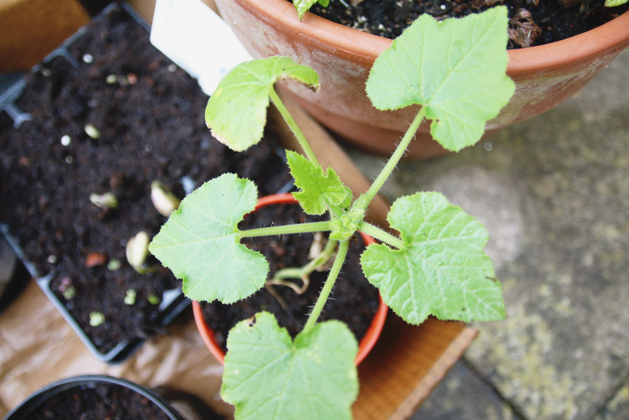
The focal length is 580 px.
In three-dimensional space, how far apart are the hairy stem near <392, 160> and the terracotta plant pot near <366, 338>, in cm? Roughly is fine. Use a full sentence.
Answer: The hairy stem near <392, 160> and the terracotta plant pot near <366, 338> sit about 11 cm from each other.
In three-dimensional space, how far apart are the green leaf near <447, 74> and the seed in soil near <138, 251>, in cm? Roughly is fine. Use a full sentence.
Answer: The green leaf near <447, 74> and the seed in soil near <138, 251> sit about 21 cm from each other.
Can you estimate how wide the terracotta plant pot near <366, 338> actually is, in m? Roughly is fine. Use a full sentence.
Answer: From the image, the width of the terracotta plant pot near <366, 338> is estimated at 0.10 m.
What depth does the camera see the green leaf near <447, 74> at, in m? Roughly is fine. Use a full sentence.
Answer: From the viewpoint of this photo, the green leaf near <447, 74> is 0.25 m away.
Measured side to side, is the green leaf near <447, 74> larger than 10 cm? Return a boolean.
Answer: False
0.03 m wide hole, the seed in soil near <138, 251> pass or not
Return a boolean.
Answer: True
